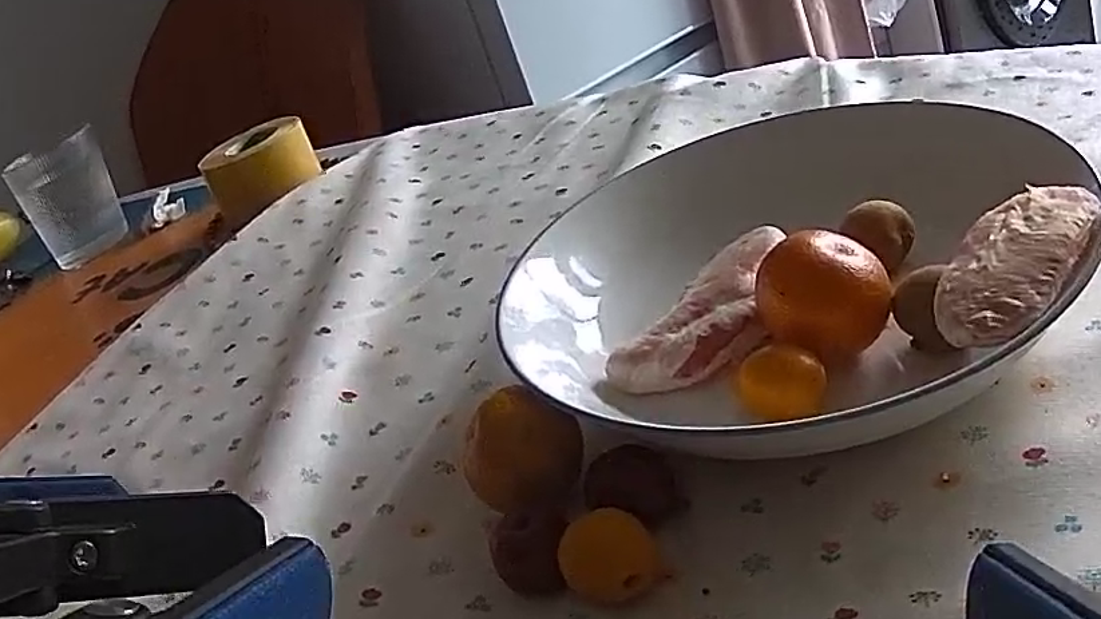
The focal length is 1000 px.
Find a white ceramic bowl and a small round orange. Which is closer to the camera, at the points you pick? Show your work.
White ceramic bowl: at (618, 256), depth ~ 38.8 cm
Small round orange: at (819, 286), depth ~ 29.9 cm
Depths: 29.9 < 38.8
Answer: small round orange
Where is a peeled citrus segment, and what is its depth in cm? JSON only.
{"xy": [708, 328], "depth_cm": 32.3}
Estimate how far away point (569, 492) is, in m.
0.297
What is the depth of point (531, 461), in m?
0.288
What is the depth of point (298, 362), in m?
0.410
